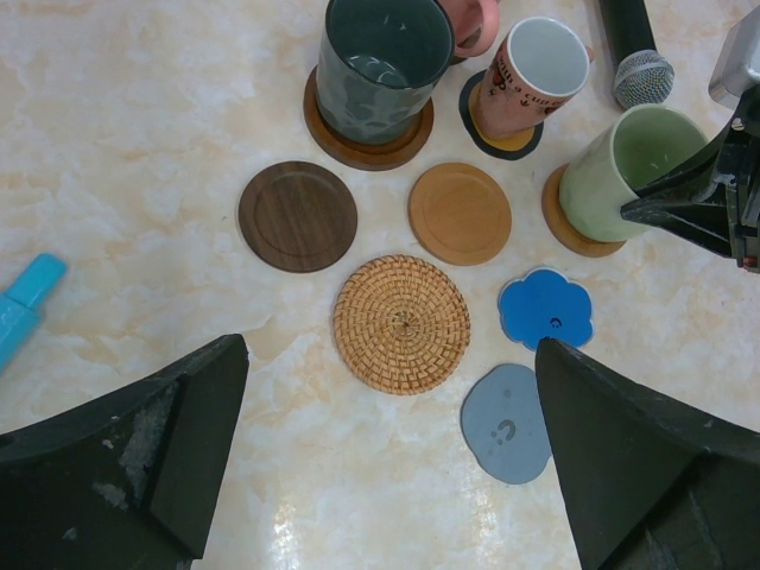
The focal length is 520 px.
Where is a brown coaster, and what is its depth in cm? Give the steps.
Position in the image: (401, 315)
Endpoints: (351, 276), (449, 374)
Span in the image = √((449 − 351)² + (374 − 276)²) = 139 px
Real span ≈ 10.6 cm
Depth = focal length × real span ÷ span in the image = 520 × 10.6 ÷ 139 = 39.7 cm
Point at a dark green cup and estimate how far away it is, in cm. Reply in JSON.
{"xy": [387, 36], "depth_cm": 39.0}
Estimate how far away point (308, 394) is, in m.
0.369
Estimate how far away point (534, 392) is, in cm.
41.0
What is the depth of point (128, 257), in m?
0.361
